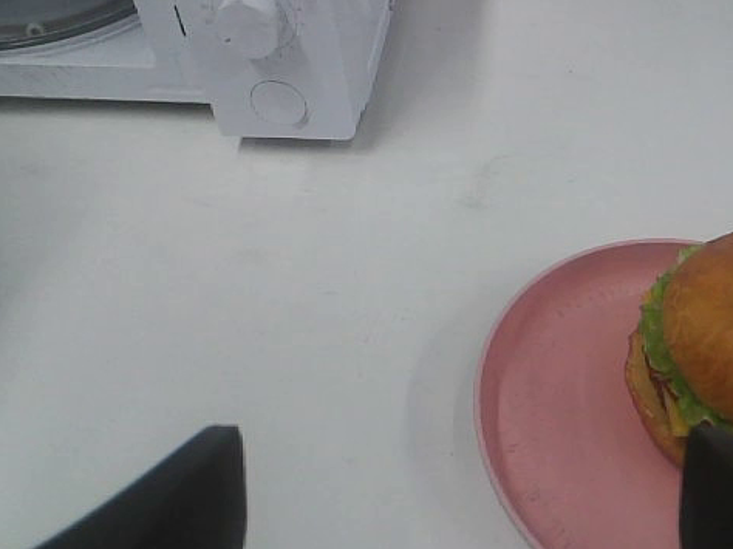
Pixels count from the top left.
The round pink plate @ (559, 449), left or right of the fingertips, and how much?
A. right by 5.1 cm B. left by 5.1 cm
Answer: A
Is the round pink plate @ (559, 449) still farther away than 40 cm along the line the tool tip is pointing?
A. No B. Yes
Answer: A
